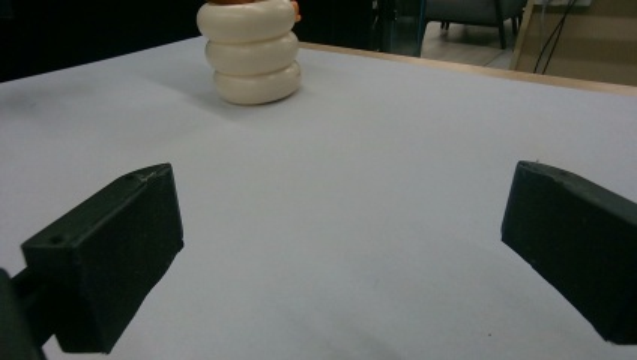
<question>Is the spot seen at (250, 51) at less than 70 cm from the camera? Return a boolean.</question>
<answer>True</answer>
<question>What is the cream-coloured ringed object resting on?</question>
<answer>It is resting on the white tabletop.</answer>
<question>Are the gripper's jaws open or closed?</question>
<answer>The gripper's jaws are open.</answer>
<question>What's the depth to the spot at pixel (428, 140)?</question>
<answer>27.6 cm</answer>
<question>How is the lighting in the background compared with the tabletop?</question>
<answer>The background is darker.</answer>
